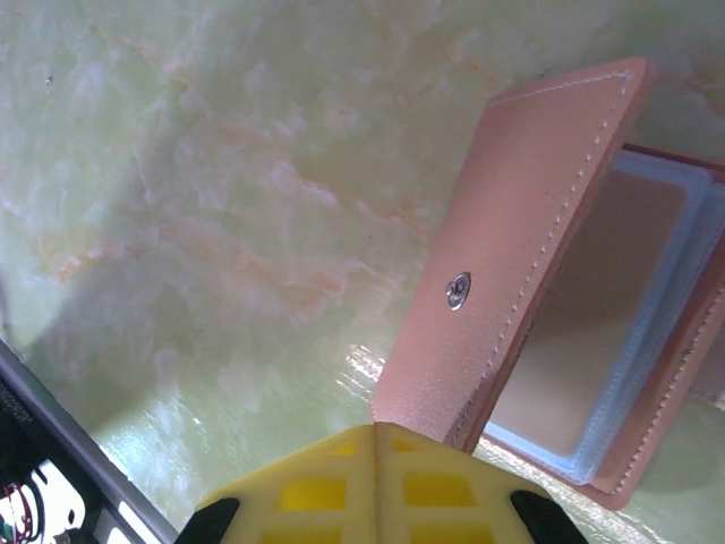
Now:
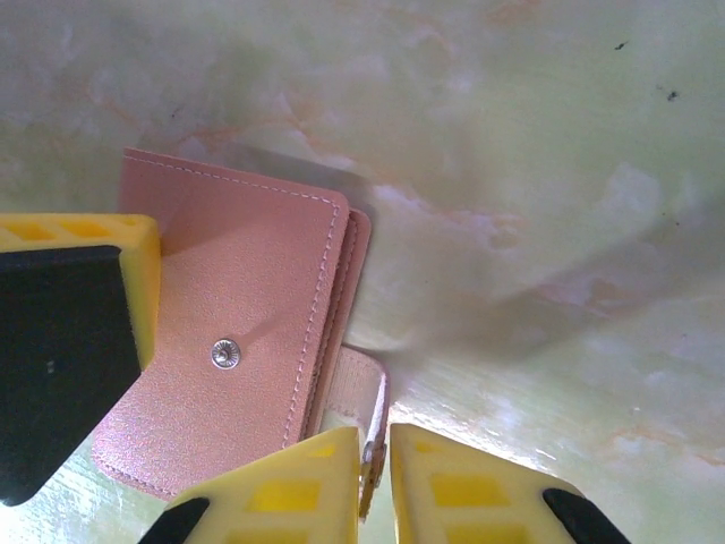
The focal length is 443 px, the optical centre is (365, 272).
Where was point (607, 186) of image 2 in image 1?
out of view
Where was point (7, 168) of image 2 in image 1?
[342, 119]
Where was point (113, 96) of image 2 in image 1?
[476, 55]
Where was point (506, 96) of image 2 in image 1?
out of view
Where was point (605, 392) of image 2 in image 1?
out of view
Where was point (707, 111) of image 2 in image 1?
out of view
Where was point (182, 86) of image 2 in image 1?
[560, 47]
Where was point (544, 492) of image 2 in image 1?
on the gripper
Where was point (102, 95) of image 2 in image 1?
[463, 54]
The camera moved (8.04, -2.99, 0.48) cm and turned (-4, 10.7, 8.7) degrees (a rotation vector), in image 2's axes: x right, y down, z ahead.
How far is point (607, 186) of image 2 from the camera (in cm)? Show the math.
In image 1: out of view, so can't triangulate
Estimated depth ≈ 11.0 cm
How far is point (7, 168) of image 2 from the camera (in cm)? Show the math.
In image 1: (342, 119)
Lens distortion: small
With the camera's turn undone = (342, 119) rotated by (4, -10.7, -8.7) degrees = (229, 90)
Parallax in x = 229 − 7 = 222 px
Pixels from centre = 229 − 365 = -136 px
Depth = (focal length × move right − pixels from centre × move ahead) ÷ parallax = (443 × 8.04 − (-136) × 0.48) ÷ 222 = (3561.72 − (-65.28)) ÷ 222 = 3627 ÷ 222 = 16.3 cm
